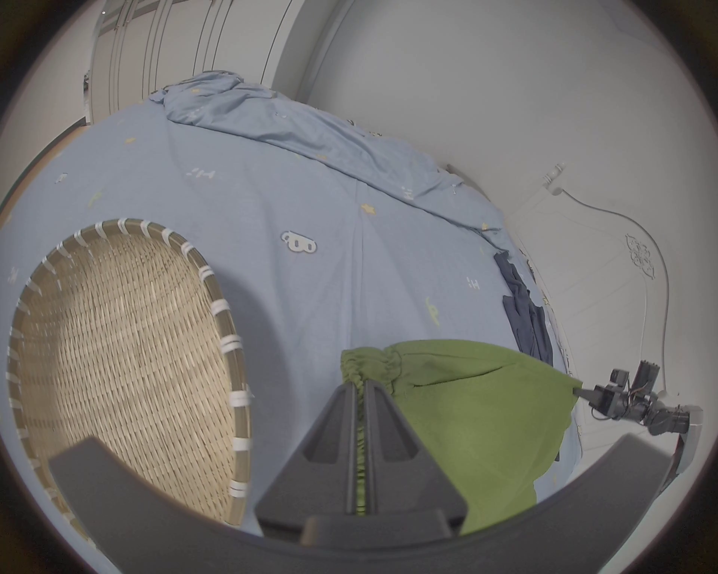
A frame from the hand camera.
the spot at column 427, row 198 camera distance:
511 millimeters
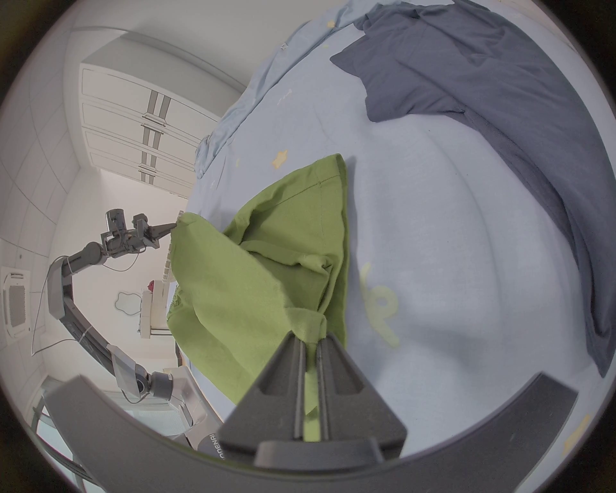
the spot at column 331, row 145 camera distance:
158 millimeters
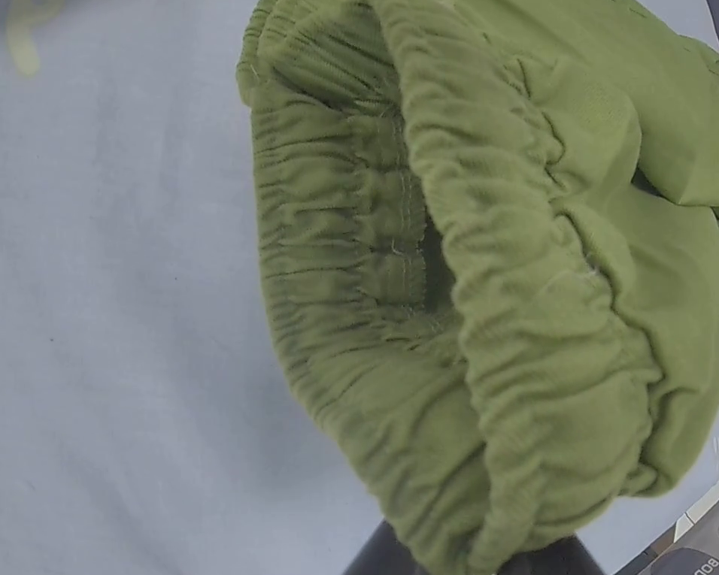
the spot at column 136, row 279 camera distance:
113 millimeters
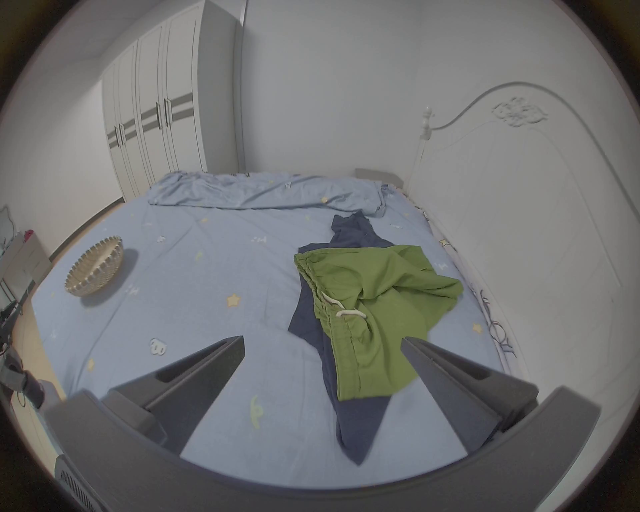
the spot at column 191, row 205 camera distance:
709 millimeters
